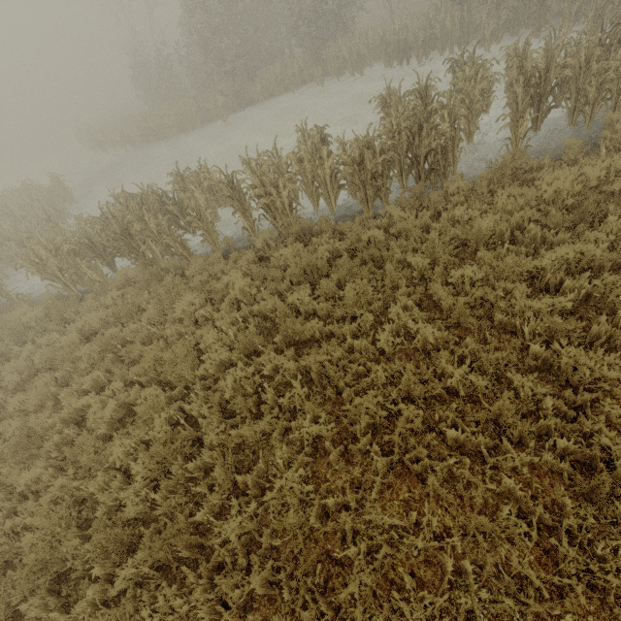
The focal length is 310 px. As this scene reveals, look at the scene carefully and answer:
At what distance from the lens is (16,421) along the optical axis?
21.1 feet

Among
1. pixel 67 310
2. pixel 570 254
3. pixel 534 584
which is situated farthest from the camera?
pixel 67 310

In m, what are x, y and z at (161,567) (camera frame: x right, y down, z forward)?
(-1.96, 3.37, 4.08)

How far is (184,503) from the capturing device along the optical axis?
447 cm

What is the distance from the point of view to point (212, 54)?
21953 mm

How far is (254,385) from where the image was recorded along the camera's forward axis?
17.6 ft

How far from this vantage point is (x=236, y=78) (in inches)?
915

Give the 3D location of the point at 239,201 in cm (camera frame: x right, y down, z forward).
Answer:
(-215, -329, 936)

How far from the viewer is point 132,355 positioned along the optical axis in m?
6.61

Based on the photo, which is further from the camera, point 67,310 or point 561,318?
point 67,310

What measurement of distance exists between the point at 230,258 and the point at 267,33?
25208 mm

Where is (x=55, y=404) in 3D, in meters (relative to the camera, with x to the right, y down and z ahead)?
(-5.70, 2.09, 6.95)

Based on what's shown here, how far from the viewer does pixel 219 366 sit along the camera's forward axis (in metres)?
5.98

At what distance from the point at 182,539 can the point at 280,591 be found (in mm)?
1322

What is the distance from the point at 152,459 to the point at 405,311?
4.48 meters

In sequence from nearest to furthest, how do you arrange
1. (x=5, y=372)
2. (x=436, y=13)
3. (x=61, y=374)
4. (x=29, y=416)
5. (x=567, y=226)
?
(x=567, y=226)
(x=29, y=416)
(x=61, y=374)
(x=5, y=372)
(x=436, y=13)

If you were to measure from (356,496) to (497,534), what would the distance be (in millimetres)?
1469

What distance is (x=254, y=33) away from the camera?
23.2 metres

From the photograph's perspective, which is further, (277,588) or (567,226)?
(567,226)

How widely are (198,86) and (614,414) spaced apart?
112 ft

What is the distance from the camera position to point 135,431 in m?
5.18

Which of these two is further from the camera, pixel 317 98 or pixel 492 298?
pixel 317 98
